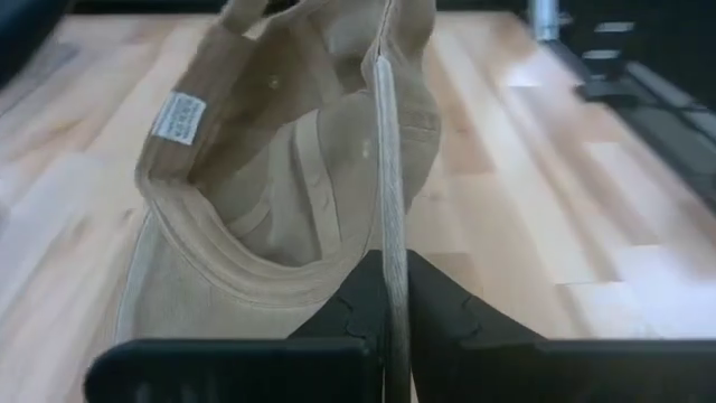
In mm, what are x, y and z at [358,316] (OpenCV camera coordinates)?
(0, 20, 66)

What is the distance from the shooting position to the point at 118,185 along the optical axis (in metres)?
0.269

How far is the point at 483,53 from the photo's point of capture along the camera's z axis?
0.439 metres

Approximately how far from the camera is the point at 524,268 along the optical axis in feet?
0.730

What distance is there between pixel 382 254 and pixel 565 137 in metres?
0.289

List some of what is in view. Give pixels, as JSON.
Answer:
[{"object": "white label", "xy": [180, 115]}]

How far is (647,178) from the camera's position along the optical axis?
0.281 metres

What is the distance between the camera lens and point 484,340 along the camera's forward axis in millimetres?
57

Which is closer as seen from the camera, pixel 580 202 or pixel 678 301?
pixel 678 301

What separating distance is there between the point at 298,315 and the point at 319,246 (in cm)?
3.4

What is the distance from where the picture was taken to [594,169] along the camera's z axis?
288mm

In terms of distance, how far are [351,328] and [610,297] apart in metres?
0.211

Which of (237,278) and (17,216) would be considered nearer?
(237,278)

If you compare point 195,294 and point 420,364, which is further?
point 195,294

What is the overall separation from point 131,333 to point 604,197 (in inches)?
12.30

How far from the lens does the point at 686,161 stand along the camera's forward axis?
0.292 meters

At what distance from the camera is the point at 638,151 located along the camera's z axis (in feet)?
0.999

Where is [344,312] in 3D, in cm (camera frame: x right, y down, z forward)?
(-0.3, 2.0, 6.7)
